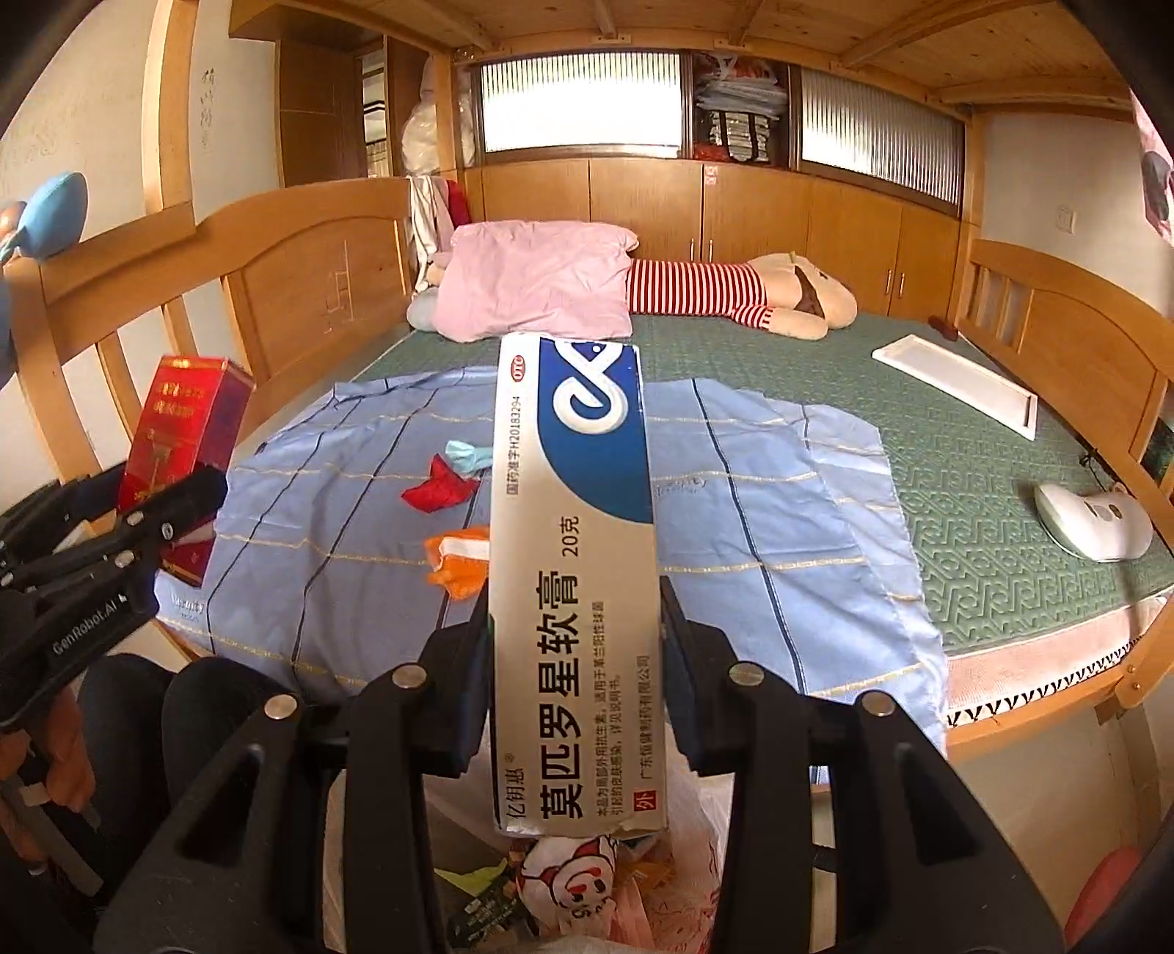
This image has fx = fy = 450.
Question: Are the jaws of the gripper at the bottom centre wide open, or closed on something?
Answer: They are closed on a box.

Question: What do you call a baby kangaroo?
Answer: A joey.

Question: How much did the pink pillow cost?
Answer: Can't tell from the photo.

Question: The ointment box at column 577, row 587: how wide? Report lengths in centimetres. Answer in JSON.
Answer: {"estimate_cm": 4.3}

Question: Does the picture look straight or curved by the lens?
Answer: Curved, like a fisheye view.

